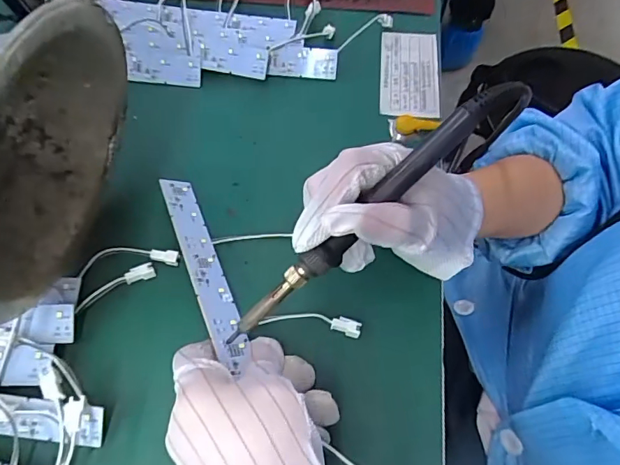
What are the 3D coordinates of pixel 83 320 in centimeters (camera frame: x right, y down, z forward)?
(-14.9, 5.8, 30.3)

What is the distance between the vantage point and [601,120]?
1.139ft

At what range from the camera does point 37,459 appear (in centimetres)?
27.0

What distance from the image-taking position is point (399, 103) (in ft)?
1.30

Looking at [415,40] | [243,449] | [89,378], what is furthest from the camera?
[415,40]

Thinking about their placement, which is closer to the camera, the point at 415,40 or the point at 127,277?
the point at 127,277

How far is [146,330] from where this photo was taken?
0.983 feet

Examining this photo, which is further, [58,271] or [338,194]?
[58,271]

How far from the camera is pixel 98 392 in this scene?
0.913ft

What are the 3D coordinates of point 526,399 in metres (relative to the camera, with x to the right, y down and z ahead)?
(0.159, 0.122, 0.340)

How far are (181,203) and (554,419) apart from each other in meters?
0.29

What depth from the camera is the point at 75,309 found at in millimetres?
302

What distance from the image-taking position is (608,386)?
0.865 ft

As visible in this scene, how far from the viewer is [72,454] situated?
267 mm

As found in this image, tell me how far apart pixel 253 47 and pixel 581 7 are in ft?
5.28

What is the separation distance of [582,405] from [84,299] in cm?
31.3

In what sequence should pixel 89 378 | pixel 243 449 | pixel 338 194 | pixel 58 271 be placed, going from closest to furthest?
pixel 243 449 < pixel 338 194 < pixel 89 378 < pixel 58 271

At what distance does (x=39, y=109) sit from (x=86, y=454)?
0.704 ft

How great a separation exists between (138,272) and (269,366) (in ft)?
0.40

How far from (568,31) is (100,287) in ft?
5.58

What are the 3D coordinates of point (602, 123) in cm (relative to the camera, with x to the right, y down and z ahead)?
(21.9, -8.2, 34.5)

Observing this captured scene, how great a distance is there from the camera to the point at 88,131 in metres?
0.32

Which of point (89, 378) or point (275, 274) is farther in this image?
point (275, 274)
